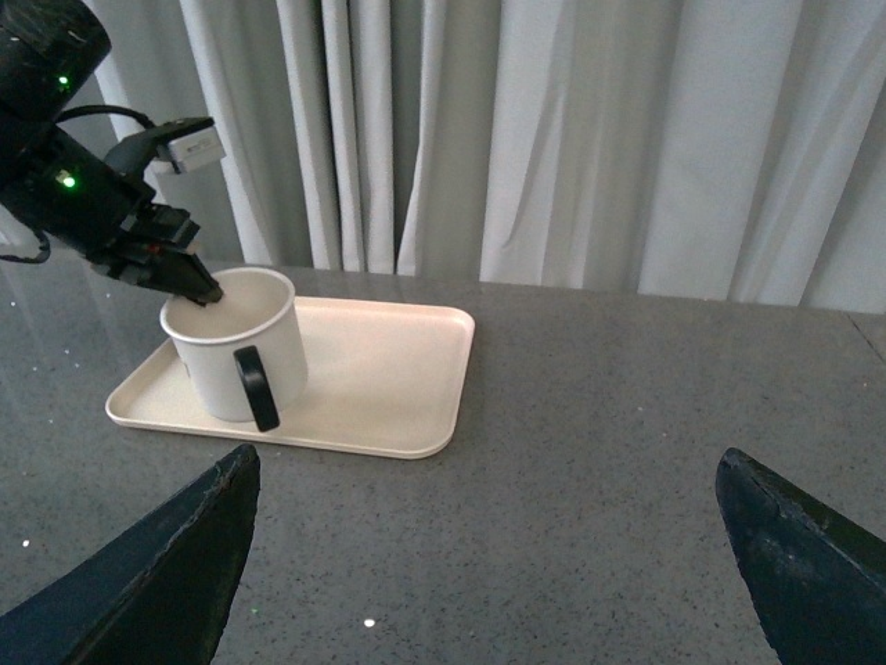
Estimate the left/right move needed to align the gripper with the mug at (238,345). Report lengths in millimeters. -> left: 158
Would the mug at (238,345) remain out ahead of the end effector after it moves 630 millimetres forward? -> No.
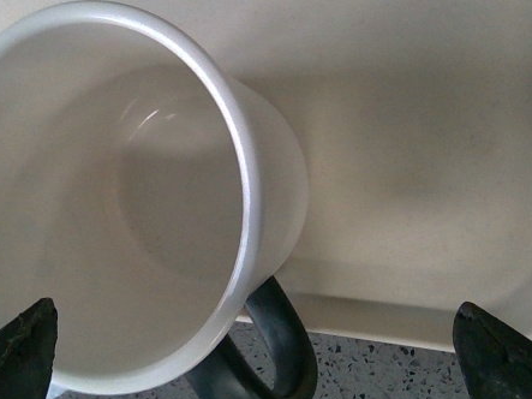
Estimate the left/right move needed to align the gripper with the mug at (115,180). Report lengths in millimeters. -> left: 50
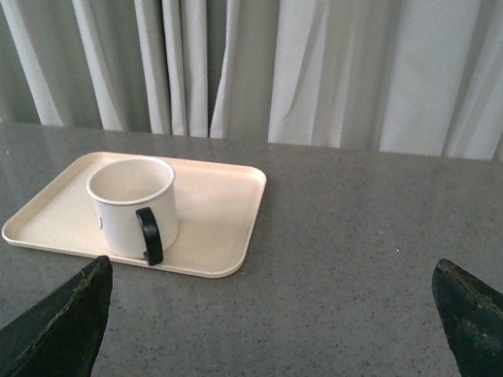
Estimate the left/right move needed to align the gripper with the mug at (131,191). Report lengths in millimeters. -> left: 145
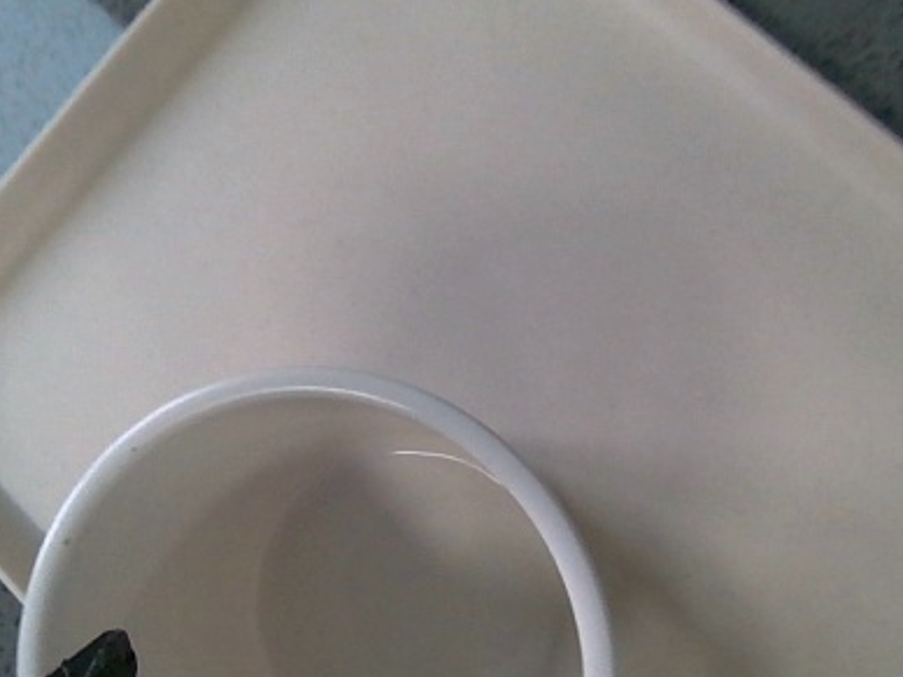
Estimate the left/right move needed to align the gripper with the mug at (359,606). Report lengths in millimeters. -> left: 28
